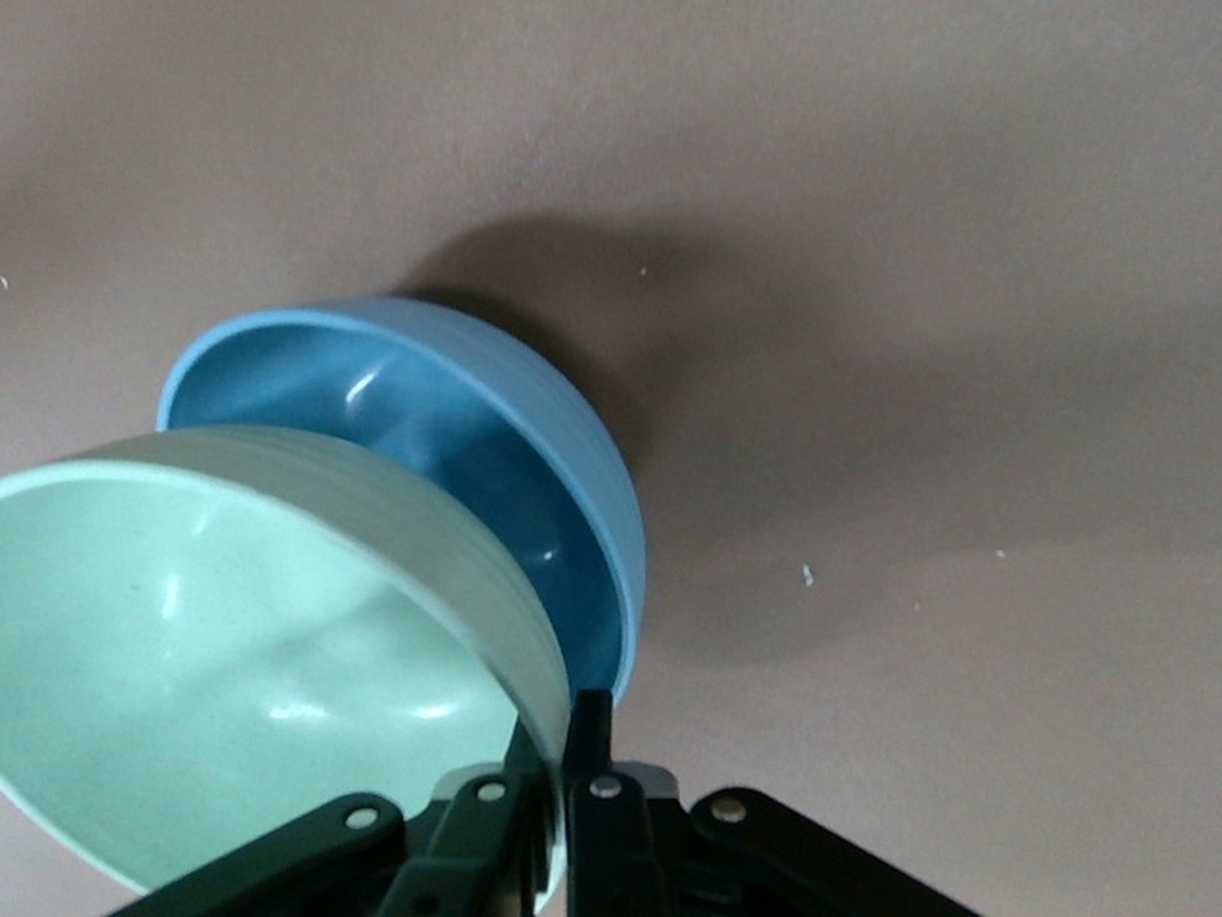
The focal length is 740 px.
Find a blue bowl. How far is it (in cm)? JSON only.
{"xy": [409, 381], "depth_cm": 20.8}
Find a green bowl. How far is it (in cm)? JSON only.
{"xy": [260, 625], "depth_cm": 19.7}
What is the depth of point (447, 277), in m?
0.206
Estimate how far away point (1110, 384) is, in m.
0.161
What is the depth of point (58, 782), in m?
0.163
